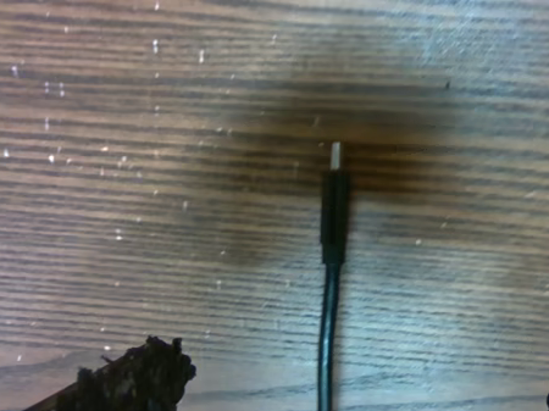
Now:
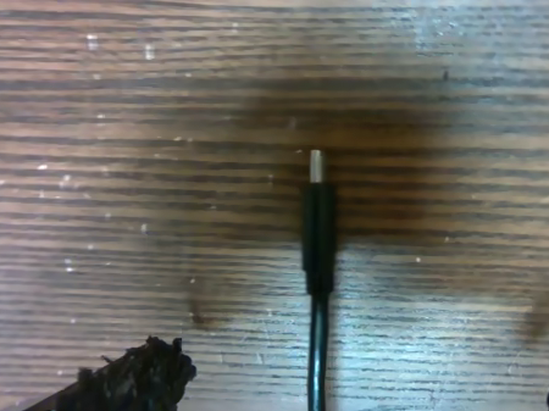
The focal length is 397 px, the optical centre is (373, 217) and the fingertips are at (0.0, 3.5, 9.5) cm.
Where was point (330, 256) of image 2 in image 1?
[343, 236]
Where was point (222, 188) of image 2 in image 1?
[254, 173]
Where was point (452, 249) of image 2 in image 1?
[448, 234]
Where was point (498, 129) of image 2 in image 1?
[490, 132]
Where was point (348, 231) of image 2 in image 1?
[359, 214]
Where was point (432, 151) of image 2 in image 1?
[434, 149]
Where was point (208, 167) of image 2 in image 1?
[243, 154]
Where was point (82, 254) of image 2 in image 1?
[131, 225]
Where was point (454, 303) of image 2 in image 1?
[448, 281]
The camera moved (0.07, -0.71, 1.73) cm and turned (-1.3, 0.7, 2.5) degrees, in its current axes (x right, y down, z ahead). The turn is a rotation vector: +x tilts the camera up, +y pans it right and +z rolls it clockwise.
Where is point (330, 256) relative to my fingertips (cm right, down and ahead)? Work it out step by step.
Same point in image 1: (343, 236)
Lens distortion: small
Corrected for the turn = (343, 236) rotated by (1.3, -0.7, -2.5) degrees = (339, 228)
Disparity in y = 228 - 256 = -28 px
Pixels from centre = 228 - 217 = 11 px
Depth = (focal length × move down - pixels from centre × move ahead) / disparity = (397 × (-0.71) - 11 × 1.73) / (-28) = (-281.87 - 19.03) / (-28) = -300.9 / (-28) = 10.7 cm
Right of the camera = (x - centre x) × depth / focal length = (330 - 373) × 10.7 / 397 = -1.2 cm
Down from the camera = (y - centre y) × depth / focal length = (256 - 217) × 10.7 / 397 = 1.1 cm
Offset = (right, down, depth) - fingertips = (-1.2, 1.1, 10.7) - (0.0, 3.5, 9.5) = (-1.2, -2.4, 1.2) cm
Between the fingers? no
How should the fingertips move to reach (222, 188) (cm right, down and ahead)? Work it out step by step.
Same point in image 1: (254, 173)
Lens distortion: small
Corrected for the turn = (254, 173) rotated by (1.3, -0.7, -2.5) degrees = (246, 169)
Disparity in x = 246 - 222 = 24 px
Pixels from centre = 246 - 373 = -127 px
Depth = (focal length × move right - pixels from centre × move ahead) / disparity = (397 × 0.07 - (-127) × 1.73) / 24 = (27.79 - (-219.71)) / 24 = 247.5 / 24 = 10.3 cm
Right of the camera = (x - centre x) × depth / focal length = (222 - 373) × 10.3 / 397 = -3.9 cm
Down from the camera = (y - centre y) × depth / focal length = (188 - 217) × 10.3 / 397 = -0.8 cm
Offset = (right, down, depth) - fingertips = (-3.9, -0.8, 10.3) - (0.0, 3.5, 9.5) = (-3.9, -4.3, 0.8) cm
Between the fingers? no
